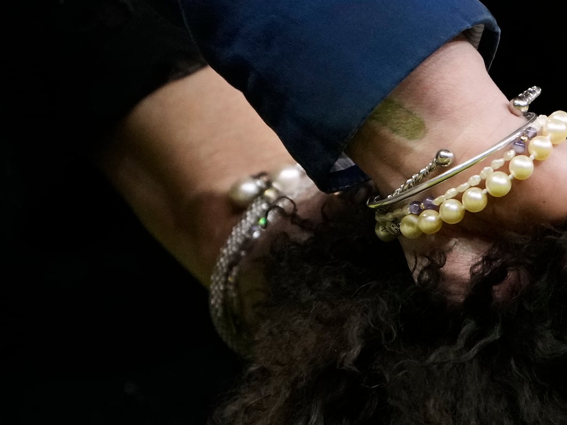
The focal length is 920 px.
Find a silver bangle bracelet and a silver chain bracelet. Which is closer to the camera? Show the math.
Silver bangle bracelet: pixel (448, 157), depth ~ 25.6 cm
Silver chain bracelet: pixel (242, 244), depth ~ 35.1 cm
Depths: 25.6 < 35.1
Closer: silver bangle bracelet
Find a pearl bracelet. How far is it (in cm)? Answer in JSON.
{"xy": [471, 188], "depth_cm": 25.8}
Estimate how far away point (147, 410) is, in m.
0.405
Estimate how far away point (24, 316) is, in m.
0.395
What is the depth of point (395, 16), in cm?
25.0
